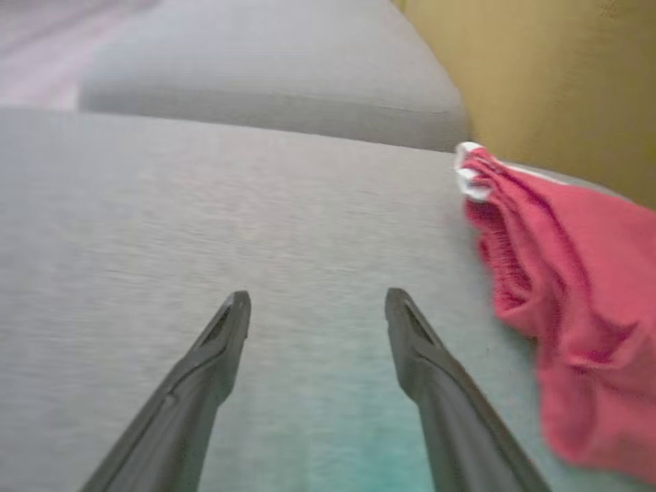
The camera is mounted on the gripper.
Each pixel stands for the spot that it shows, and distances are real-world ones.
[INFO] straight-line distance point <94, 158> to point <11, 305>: 12.0 centimeters
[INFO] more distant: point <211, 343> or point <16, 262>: point <16, 262>
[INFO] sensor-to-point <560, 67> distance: 39.0 centimeters
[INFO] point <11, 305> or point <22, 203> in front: point <11, 305>
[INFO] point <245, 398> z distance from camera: 12.0 centimeters
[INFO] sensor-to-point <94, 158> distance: 21.5 centimeters
